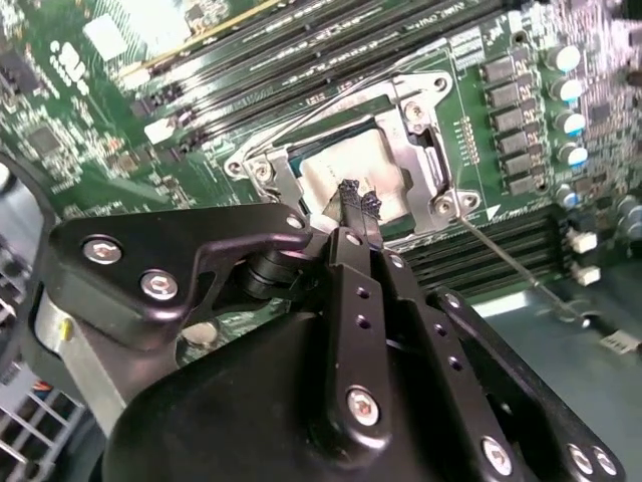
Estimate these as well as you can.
Tell me the distance from the camera to the silvery cpu cover located at (420, 151). (in millimetres) Tell me briefly.
=> That's 162 mm.
At what distance from the camera does point (358, 101) appear in millimetres? Tell me briefly.
=> That's 162 mm.
Looking at this photo, what's the depth of point (311, 448) in millimetres? Tell me briefly.
=> Depth: 60 mm.
I'd like to know which is nearer the camera: point (556, 457) or point (504, 171). Tell me briefly.
=> point (556, 457)
What's the spatial distance between point (311, 448) and the silvery cpu cover located at (420, 151) in millimetres? Tell me briefly.
=> Best guess: 129 mm.
